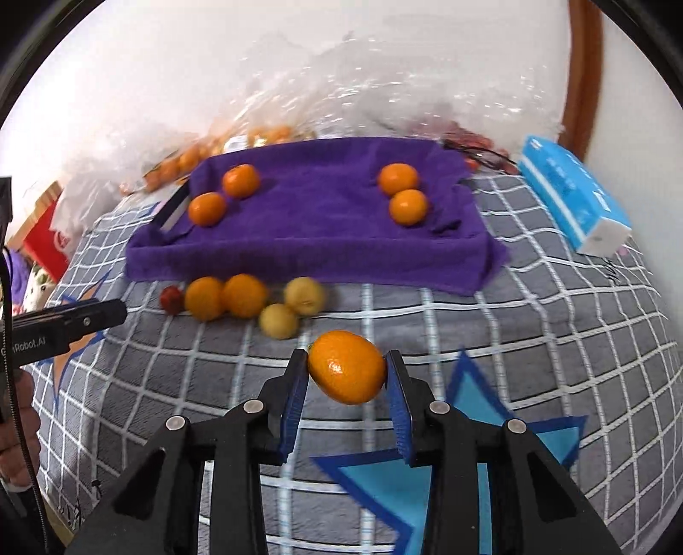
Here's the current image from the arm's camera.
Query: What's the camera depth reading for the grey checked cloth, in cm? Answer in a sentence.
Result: Its depth is about 14.3cm.
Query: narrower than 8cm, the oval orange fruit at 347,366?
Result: yes
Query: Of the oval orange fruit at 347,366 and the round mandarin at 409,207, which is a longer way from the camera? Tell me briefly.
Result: The round mandarin.
